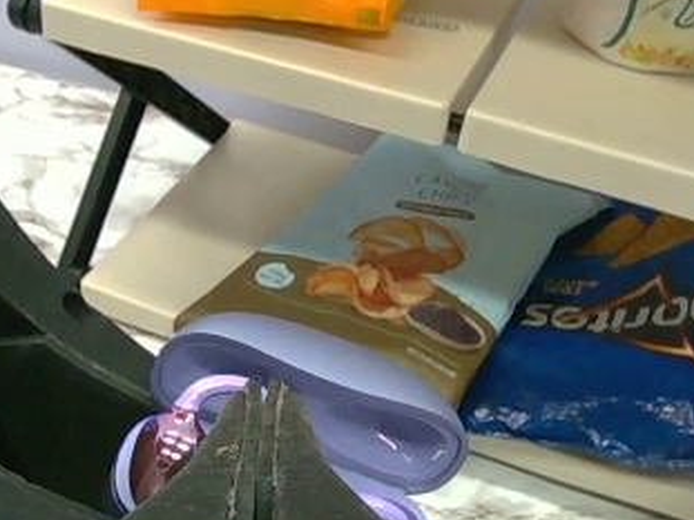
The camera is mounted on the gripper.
Operator: How far away from the viewer does point (384, 5) sit? No need to be exact.
Robot: Approx. 0.43 m
Operator: How far away from the viewer does point (137, 233) sit? No need to be exact.
Robot: Approx. 0.64 m
Operator: How far away from the viewer does point (567, 56) sit? No need to be exact.
Robot: Approx. 0.48 m
Operator: How far away from the viewer does point (56, 99) sit? No need to be exact.
Robot: Approx. 0.82 m
Operator: How far away from the viewer does point (378, 68) sit? No need to be exact.
Robot: Approx. 0.44 m
Operator: How far away from the viewer does point (355, 81) sit? No need to be exact.
Robot: Approx. 0.43 m
Operator: What's the straight distance from point (567, 56) over to point (355, 81)? No need to be exact.
Robot: Approx. 0.13 m
